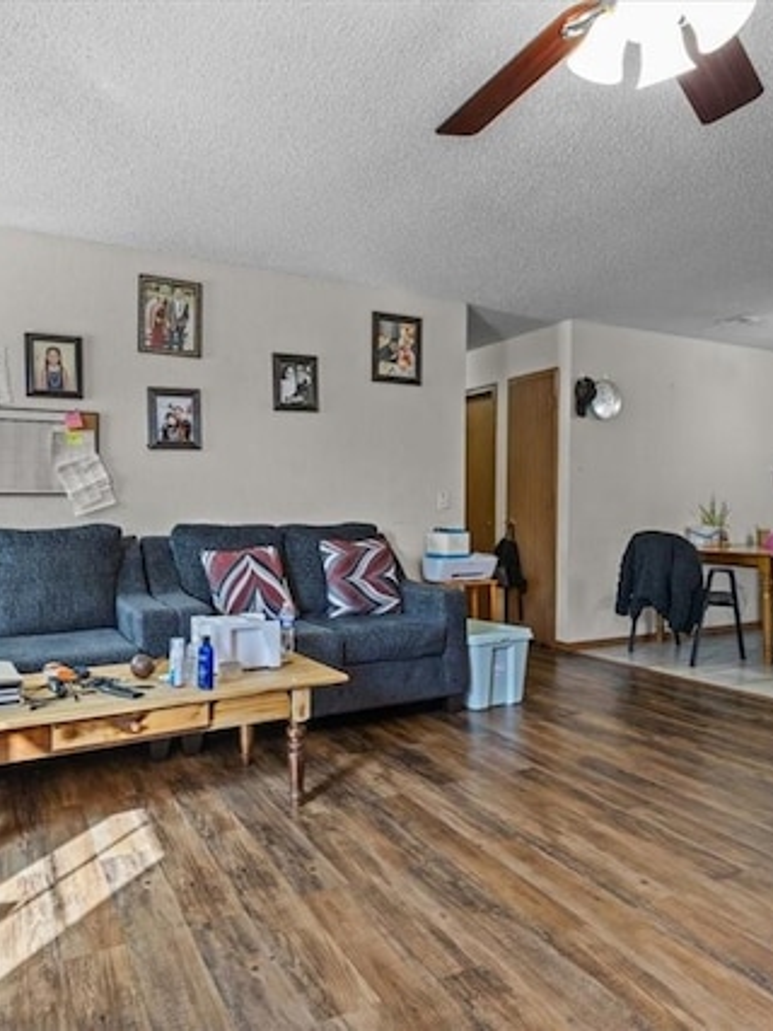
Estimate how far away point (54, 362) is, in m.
3.61
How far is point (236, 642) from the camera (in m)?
2.63
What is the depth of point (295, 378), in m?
4.23
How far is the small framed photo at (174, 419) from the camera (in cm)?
389.8
